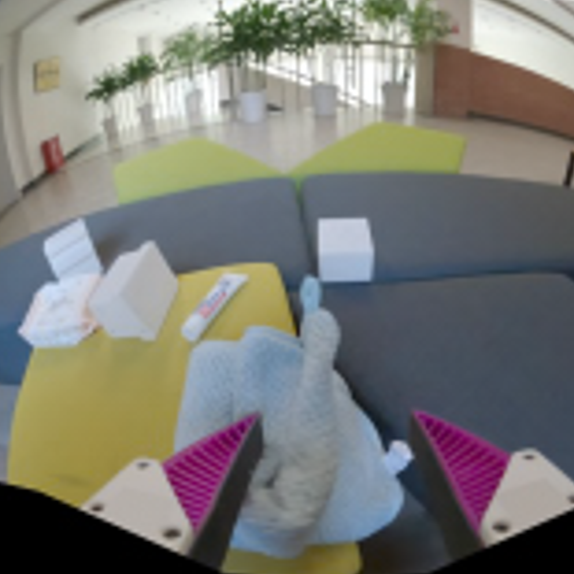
**Camera distance of the point at (x=264, y=120)?**
Around 3.720m.

**The point at (x=461, y=353) and the point at (x=264, y=120): distance?**
Looks like 4.040m.

**If I drew a straight line from the point at (x=124, y=179) to the point at (x=149, y=83), how long would it be?**
Straight line: 4.991m.

**Quick check: how far is the point at (x=161, y=72) from the point at (x=416, y=149)?**
Around 5.424m.

**what depth is the point at (x=205, y=187) at**
The camera is 0.886m from the point at (x=205, y=187).

**What's the camera's distance to the point at (x=461, y=353)?**
Somewhere near 0.368m.

**Range to the point at (x=416, y=149)?**
1.089m, roughly.

